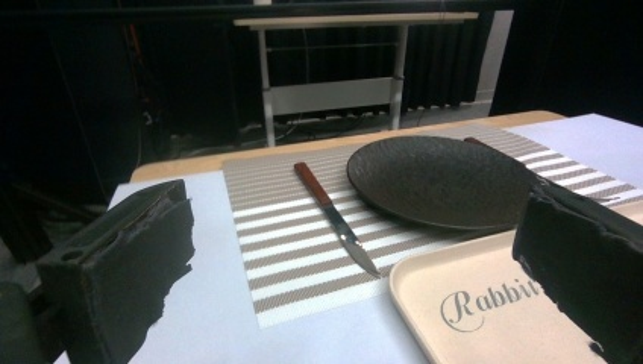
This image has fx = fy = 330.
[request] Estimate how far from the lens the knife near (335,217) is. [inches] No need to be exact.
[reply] 13
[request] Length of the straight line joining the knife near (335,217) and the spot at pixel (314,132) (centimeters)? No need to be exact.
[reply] 189
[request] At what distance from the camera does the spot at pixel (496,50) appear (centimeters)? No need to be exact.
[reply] 255
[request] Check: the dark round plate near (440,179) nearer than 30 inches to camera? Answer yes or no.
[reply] yes
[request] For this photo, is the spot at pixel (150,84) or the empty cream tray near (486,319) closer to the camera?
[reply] empty cream tray near (486,319)
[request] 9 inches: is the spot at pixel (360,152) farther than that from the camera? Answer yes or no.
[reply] yes
